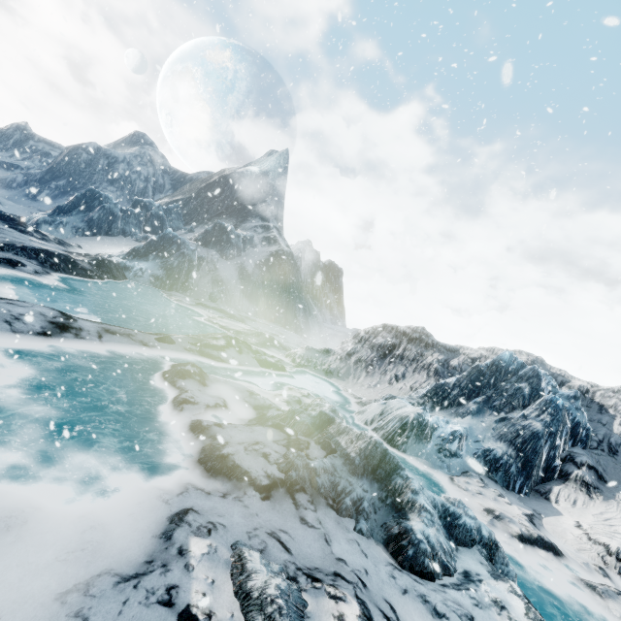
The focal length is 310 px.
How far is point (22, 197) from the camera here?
65.8m

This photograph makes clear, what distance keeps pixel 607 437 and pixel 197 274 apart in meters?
35.2

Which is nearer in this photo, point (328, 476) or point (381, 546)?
point (381, 546)

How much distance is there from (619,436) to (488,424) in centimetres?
547

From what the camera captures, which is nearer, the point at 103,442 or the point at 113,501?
the point at 113,501

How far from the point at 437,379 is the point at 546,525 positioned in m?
9.39

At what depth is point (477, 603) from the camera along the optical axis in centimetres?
446

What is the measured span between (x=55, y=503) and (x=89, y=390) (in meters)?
3.62

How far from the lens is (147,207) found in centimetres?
4631

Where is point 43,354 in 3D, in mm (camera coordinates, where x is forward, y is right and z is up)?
(7422, -6390, -1055)

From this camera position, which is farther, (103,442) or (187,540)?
(103,442)

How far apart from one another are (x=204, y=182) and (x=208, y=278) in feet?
97.0

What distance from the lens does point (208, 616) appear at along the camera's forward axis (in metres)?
2.82

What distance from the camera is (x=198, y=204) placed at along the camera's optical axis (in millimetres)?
53656

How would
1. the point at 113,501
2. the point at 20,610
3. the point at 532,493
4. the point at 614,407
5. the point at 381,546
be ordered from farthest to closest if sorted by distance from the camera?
the point at 614,407 > the point at 532,493 > the point at 381,546 > the point at 113,501 > the point at 20,610

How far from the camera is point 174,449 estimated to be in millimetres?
5727

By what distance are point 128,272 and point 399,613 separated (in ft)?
99.1

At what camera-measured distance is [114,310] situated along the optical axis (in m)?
15.3

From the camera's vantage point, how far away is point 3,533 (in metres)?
3.09

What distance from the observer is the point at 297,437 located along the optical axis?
690cm

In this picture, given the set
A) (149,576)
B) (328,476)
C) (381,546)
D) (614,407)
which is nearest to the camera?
(149,576)

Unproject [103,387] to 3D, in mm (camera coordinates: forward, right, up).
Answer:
(7258, -4842, -1803)

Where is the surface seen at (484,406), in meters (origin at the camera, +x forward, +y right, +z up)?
(14.12, 7.92, -4.35)
